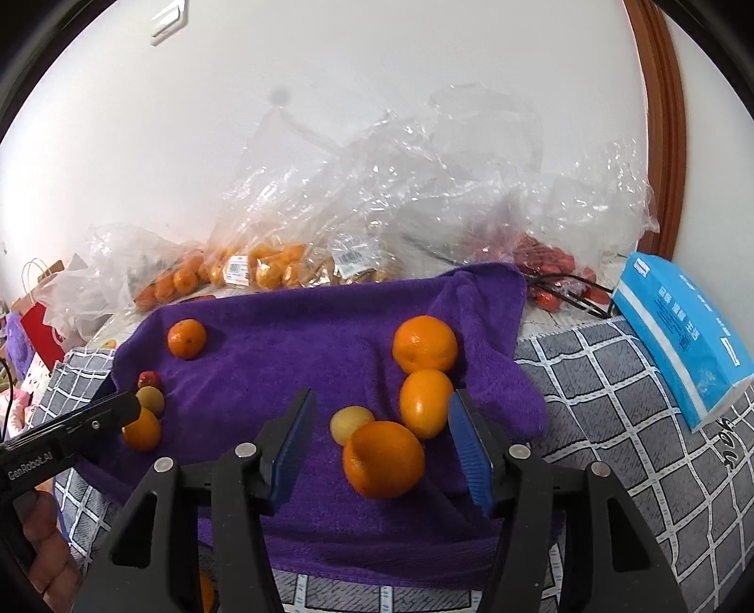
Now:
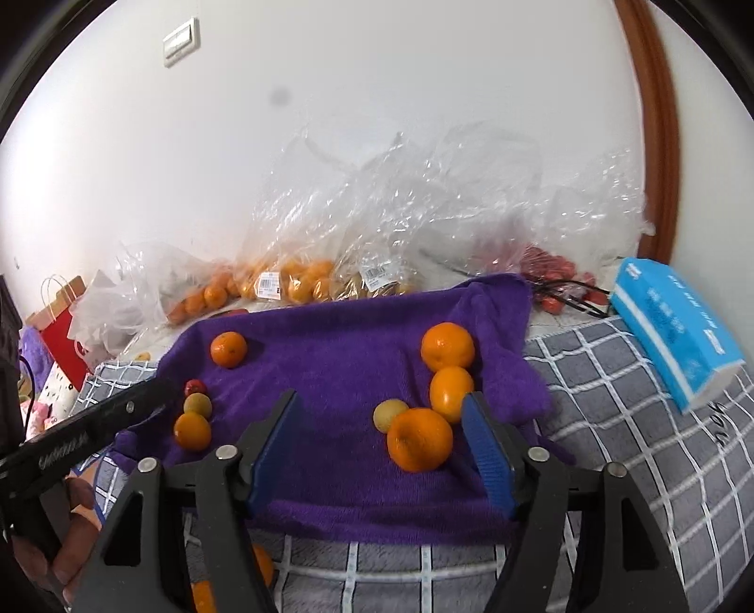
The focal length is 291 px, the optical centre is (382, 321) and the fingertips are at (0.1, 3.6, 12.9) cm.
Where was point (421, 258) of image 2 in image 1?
[401, 242]
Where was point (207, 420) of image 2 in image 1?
[156, 418]
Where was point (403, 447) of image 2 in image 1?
[360, 469]
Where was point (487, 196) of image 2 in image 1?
[479, 172]
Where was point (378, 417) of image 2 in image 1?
[336, 427]
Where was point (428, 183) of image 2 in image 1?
[411, 154]
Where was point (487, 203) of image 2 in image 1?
[479, 181]
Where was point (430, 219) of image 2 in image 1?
[413, 197]
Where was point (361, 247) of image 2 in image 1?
[335, 228]
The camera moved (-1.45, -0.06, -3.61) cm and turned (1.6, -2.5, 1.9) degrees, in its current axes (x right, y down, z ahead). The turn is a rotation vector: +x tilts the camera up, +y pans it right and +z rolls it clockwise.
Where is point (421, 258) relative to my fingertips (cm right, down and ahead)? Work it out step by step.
In image 1: (401, 242)
Lens distortion: small
Corrected for the turn = (401, 242) rotated by (-1.6, 2.5, -1.9) degrees = (411, 250)
Shift in x = 411 − 421 = -10 px
Pixels from centre = 411 − 382 = 29 px
Depth = (focal length × move right − pixels from centre × move ahead) ÷ shift = (291 × (-1.45) − 29 × (-3.61)) ÷ (-10) = (-421.95 − (-104.69)) ÷ (-10) = -317.26 ÷ (-10) = 31.7 cm
Right of the camera ≈ 4.3 cm
Down from the camera ≈ -7.1 cm
Offset = (right, down, depth) − fingertips = (4.3, -7.1, 31.7) − (0.1, 3.6, 12.9) = (4.2, -10.7, 18.8) cm
Between the fingers? no
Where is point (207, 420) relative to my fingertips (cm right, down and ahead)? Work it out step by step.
In image 1: (156, 418)
Lens distortion: too large to triangulate
Depth by eye ≈ 20.1 cm
Right of the camera ≈ -14.7 cm
Down from the camera ≈ 8.3 cm
Offset = (right, down, depth) − fingertips = (-14.7, 8.3, 20.1) − (0.1, 3.6, 12.9) = (-14.8, 4.7, 7.2) cm
Between the fingers? no
